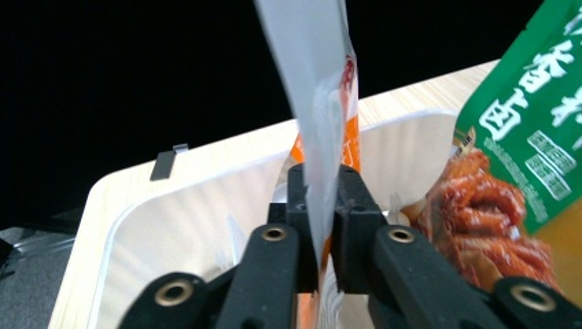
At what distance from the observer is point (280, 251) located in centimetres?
6.4

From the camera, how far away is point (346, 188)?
0.289ft

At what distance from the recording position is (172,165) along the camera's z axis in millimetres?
347

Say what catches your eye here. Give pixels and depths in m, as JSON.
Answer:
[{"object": "green bag", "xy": [529, 130], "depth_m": 0.143}]

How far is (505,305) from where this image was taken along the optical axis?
5.1cm

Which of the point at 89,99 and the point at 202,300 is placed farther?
the point at 89,99

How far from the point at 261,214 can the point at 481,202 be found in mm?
140

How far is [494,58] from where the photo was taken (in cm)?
110.1

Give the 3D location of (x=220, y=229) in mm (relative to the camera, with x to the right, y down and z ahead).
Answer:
(-52, 49, 222)

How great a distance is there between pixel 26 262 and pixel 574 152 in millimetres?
1453

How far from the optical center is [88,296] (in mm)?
247

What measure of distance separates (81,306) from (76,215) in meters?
0.970

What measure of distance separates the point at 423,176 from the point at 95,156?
932 mm

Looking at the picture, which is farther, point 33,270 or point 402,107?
point 33,270

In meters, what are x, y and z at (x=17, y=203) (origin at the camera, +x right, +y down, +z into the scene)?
(-0.835, 0.120, 0.905)

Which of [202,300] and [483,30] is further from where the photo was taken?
[483,30]

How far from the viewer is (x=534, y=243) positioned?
0.121 metres

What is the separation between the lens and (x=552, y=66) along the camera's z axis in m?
0.141
